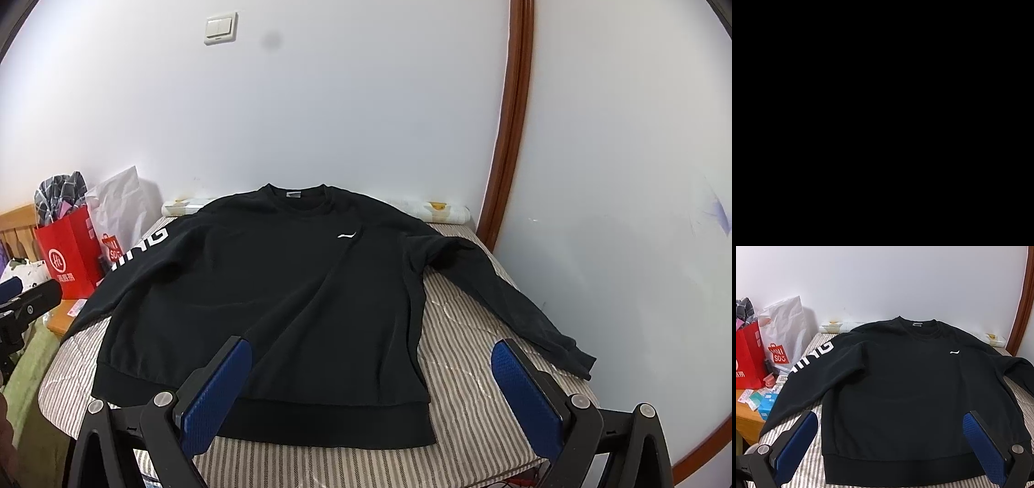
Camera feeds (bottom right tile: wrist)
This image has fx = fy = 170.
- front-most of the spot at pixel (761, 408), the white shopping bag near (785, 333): the spot at pixel (761, 408)
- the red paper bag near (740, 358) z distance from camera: 50cm
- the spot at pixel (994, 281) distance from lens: 59cm
